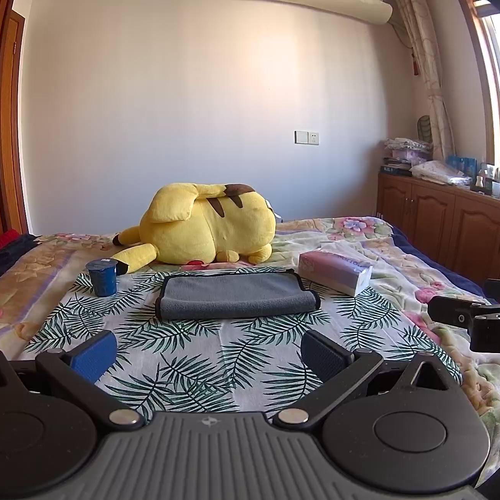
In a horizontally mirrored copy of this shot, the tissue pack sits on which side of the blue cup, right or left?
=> Left.
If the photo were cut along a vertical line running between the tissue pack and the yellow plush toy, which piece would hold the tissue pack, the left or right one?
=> Right.
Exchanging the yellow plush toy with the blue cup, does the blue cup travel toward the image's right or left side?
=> Right.
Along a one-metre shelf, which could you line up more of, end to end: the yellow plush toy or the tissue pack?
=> The tissue pack.
